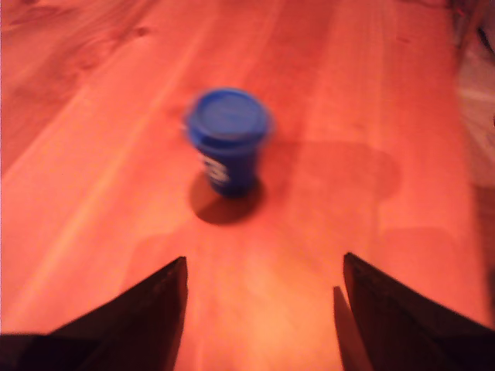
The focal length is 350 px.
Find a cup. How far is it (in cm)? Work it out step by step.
Pixel: (227, 123)
Edge pixels: (187, 131), (258, 150)
Apparent span = sqrt((258 - 187)**2 + (150 - 131)**2) = 73 px
Physical span ~ 2.8 cm
Depth = focal length * physical span / apparent span = 350 * 2.8 / 73 = 13.4 cm
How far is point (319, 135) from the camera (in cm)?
19.0
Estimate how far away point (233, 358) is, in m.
0.122
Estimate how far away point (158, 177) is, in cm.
17.1
